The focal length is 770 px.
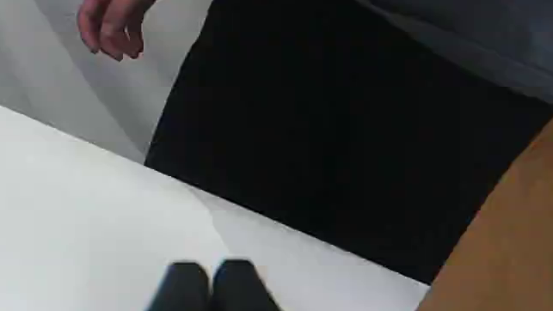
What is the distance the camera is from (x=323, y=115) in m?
0.74

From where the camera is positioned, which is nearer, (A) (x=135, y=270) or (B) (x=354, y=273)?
(A) (x=135, y=270)

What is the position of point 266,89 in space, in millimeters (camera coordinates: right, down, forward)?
(-10, -63, 741)

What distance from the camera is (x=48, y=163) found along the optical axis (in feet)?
2.09

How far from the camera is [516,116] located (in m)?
0.73

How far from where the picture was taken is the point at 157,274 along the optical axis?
0.57 m

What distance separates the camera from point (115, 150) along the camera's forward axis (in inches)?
52.55

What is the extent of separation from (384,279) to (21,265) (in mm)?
373

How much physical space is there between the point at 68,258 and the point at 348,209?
0.34 m

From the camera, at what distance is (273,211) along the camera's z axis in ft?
2.59

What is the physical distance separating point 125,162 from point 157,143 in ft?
0.41

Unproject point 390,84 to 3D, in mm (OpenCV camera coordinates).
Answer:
(104, -65, 718)

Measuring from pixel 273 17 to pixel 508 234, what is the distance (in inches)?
16.87

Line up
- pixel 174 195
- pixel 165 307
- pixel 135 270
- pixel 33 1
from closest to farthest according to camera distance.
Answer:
pixel 165 307, pixel 135 270, pixel 174 195, pixel 33 1

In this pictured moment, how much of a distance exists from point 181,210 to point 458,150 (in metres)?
0.27

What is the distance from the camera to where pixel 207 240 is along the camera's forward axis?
651mm

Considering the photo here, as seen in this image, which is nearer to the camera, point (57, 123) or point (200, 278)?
point (200, 278)

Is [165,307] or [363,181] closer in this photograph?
[165,307]

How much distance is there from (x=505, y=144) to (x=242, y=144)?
0.24m

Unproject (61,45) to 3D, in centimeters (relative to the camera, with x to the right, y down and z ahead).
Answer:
(-35.2, -18.0, 124.2)

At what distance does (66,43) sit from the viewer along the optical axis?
1.24m

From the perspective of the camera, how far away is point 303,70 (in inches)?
28.58

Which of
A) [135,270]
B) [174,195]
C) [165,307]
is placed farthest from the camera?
[174,195]
